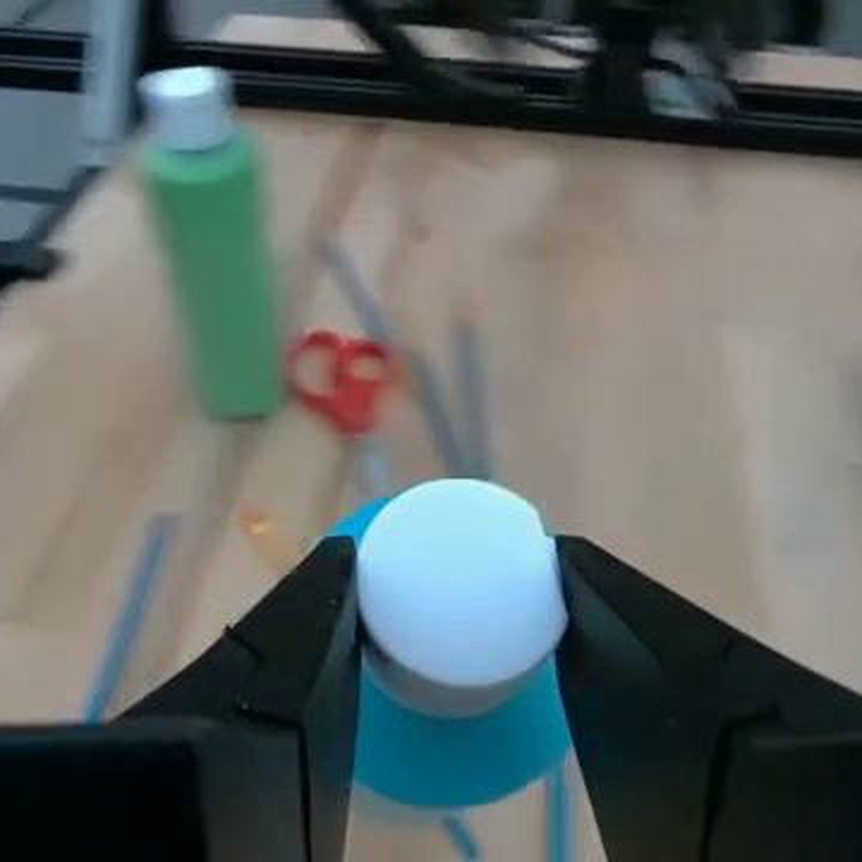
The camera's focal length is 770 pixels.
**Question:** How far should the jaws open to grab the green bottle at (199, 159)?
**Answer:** Roughly 4.3 cm

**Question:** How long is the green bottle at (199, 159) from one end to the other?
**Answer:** Roughly 16.4 cm

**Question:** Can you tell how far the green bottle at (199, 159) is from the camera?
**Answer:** Roughly 30.0 cm

